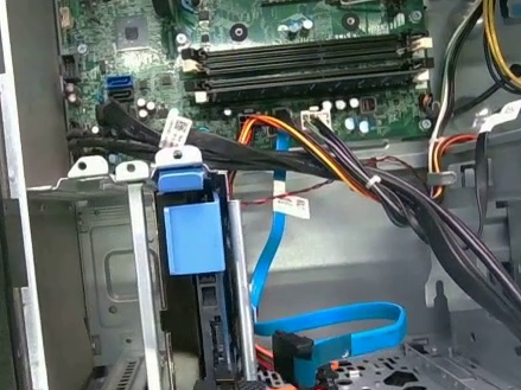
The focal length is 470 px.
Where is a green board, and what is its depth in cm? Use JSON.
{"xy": [93, 29], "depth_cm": 31.5}
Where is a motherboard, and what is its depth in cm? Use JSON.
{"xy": [221, 26], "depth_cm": 31.5}
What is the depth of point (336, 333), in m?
0.338
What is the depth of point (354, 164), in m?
0.262
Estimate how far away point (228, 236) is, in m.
0.191
